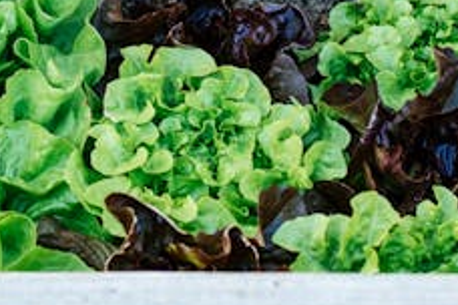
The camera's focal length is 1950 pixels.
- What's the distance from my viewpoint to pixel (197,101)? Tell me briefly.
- Pixel (197,101) sits 161.1 cm from the camera.
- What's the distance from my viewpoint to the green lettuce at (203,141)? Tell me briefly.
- The green lettuce at (203,141) sits 160.6 cm from the camera.
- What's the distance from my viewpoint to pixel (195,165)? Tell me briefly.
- Pixel (195,165) sits 158.6 cm from the camera.
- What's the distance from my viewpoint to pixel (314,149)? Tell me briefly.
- Pixel (314,149) sits 161.0 cm from the camera.
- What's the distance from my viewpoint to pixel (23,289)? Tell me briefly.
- Pixel (23,289) sits 122.7 cm from the camera.
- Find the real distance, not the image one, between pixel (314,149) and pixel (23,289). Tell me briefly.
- Going straight from pixel (314,149) to pixel (23,289) covers 45.1 cm.
